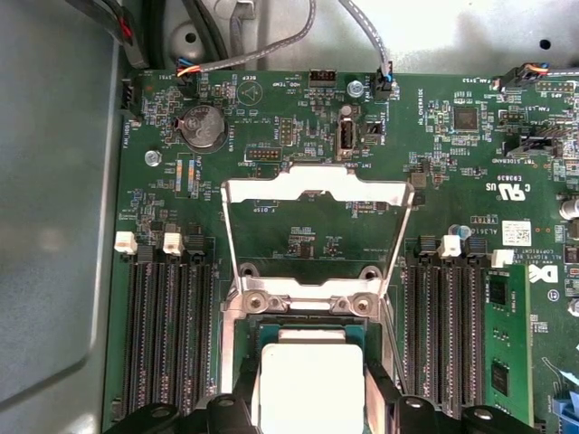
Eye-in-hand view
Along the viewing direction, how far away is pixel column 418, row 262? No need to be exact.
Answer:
About 16 centimetres.
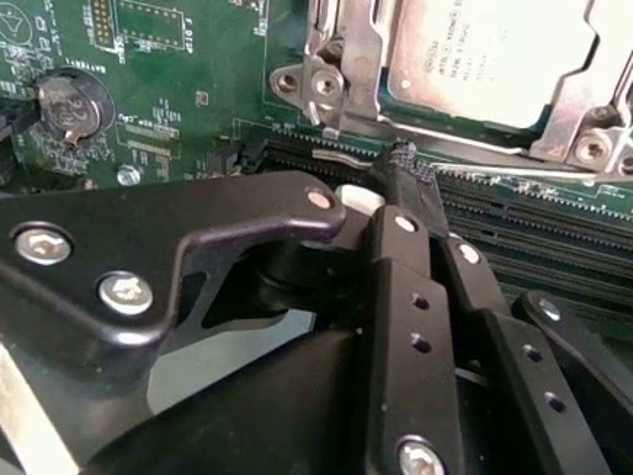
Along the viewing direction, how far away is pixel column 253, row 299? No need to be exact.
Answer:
About 11 centimetres.
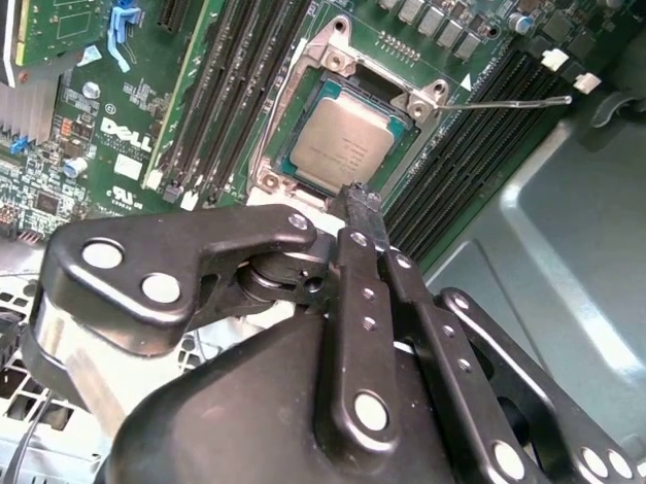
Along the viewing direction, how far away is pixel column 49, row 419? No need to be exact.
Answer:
About 23 centimetres.
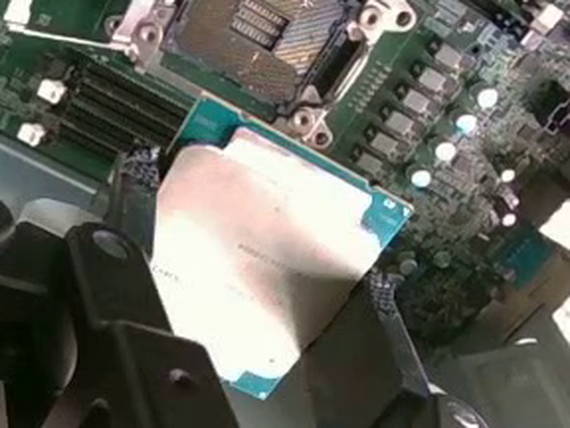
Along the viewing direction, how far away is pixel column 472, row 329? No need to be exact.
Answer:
About 38 centimetres.
